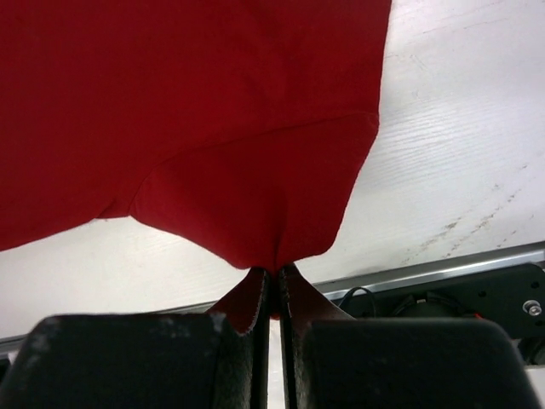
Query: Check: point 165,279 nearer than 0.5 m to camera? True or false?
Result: true
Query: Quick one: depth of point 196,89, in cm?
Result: 26.3 cm
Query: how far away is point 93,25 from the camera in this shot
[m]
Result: 0.256 m
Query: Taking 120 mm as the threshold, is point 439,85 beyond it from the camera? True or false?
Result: true
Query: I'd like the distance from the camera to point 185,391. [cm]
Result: 3.0 cm
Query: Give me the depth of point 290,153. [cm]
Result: 25.7 cm
